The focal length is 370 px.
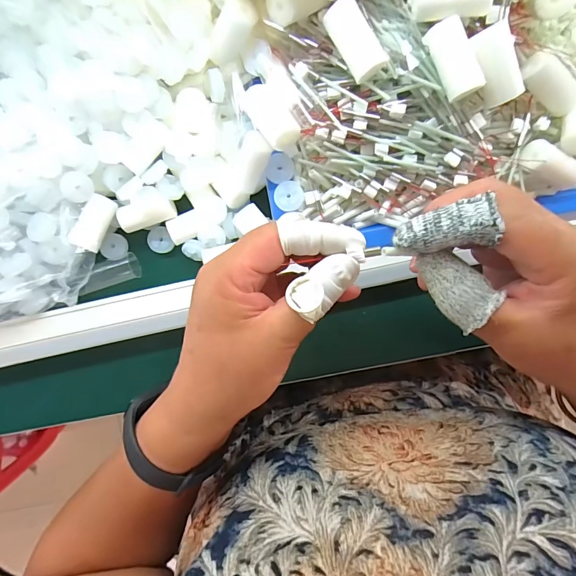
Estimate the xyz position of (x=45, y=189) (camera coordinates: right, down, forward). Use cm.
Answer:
(-16.9, -6.9, 26.0)

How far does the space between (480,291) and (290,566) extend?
0.534 ft

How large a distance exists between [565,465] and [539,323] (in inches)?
3.61

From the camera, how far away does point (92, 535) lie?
0.821 feet

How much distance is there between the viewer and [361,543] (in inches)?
7.39

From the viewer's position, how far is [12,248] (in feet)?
0.88

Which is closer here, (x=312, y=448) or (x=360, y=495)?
(x=360, y=495)

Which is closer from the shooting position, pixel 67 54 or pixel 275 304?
pixel 275 304

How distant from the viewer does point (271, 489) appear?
0.22m

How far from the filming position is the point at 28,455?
84.9cm

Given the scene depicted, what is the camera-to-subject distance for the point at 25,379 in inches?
12.13

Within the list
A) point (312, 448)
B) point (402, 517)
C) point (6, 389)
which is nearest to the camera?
point (402, 517)

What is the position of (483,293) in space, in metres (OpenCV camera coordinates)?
(0.097, 0.003, 0.184)

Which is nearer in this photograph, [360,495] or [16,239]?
[360,495]

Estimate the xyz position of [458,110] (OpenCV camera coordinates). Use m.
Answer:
(0.105, -0.110, 0.231)

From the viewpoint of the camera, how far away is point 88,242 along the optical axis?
0.901 feet

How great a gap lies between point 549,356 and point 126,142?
292 mm

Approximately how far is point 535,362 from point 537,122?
0.544 feet

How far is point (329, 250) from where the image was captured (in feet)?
0.65

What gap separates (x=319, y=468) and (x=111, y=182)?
24.2 centimetres

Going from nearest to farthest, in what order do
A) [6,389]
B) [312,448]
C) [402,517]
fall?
[402,517], [312,448], [6,389]

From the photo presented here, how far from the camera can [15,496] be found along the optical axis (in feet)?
2.61

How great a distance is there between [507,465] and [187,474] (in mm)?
186
